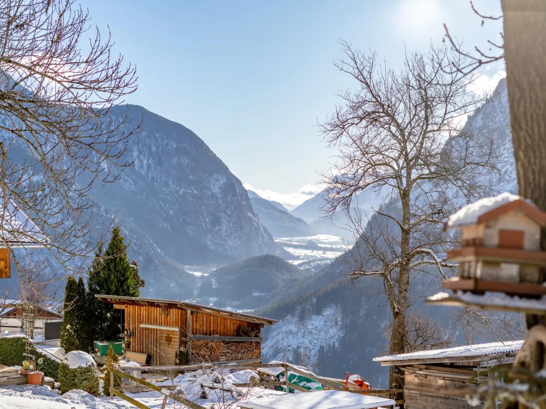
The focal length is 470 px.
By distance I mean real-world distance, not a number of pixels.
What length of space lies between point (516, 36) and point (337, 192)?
1134 cm

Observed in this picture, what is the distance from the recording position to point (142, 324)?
20.4 m

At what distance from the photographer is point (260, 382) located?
42.7ft

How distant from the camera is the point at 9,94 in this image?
5934 mm

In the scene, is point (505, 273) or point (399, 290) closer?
point (505, 273)

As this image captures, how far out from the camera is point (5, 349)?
17.3 m

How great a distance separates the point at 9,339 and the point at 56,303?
11.2 m

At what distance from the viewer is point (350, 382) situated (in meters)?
15.8

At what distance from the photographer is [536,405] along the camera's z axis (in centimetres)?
184

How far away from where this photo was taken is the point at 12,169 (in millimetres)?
6914

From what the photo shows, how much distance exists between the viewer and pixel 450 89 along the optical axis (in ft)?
42.8

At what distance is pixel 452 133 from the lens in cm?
1365

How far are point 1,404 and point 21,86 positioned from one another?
569 centimetres

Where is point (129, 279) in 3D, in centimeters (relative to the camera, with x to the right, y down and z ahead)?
(-750, 393, 2452)

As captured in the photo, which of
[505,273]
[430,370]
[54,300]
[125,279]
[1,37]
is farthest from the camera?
[125,279]

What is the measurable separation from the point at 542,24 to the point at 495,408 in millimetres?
10251

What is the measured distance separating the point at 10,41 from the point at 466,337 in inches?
546

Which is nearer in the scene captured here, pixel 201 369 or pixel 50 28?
pixel 50 28

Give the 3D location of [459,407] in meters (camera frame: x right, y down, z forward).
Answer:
(4.44, 4.84, 11.20)

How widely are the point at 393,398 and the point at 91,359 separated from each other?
8621 mm

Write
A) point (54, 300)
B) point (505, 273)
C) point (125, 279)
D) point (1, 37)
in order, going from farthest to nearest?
1. point (125, 279)
2. point (54, 300)
3. point (1, 37)
4. point (505, 273)

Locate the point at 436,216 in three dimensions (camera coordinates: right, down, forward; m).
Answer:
(4.81, 0.35, 13.87)

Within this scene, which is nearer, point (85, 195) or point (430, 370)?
point (85, 195)
